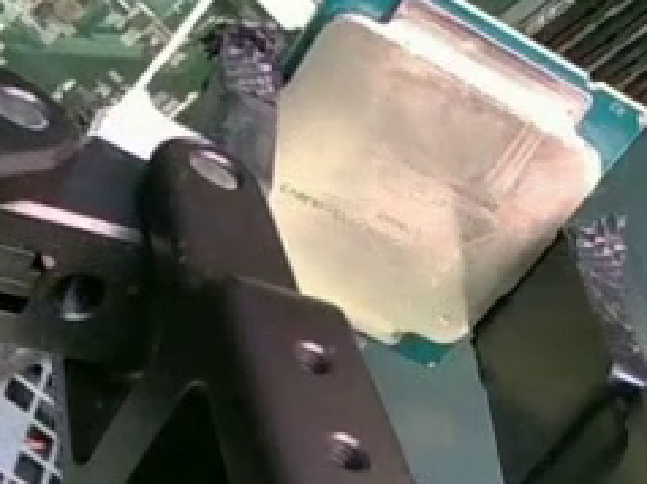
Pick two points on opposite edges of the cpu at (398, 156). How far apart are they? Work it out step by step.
True size: about 4.2 cm
Edges: (280, 87), (544, 243)
Size in pixels = sqrt((544 - 280)^2 + (243 - 87)^2) = 307 px
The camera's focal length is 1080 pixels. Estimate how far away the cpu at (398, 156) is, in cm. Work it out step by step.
Distance = focal length * true size / size in pixels = 1080 * 4.2 / 307 = 14.8 cm
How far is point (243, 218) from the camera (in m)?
0.11
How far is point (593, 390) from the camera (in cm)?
12.9
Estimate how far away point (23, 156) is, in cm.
9.8
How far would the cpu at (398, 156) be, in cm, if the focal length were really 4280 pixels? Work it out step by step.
Distance = focal length * true size / size in pixels = 4280 * 4.2 / 307 = 58.6 cm
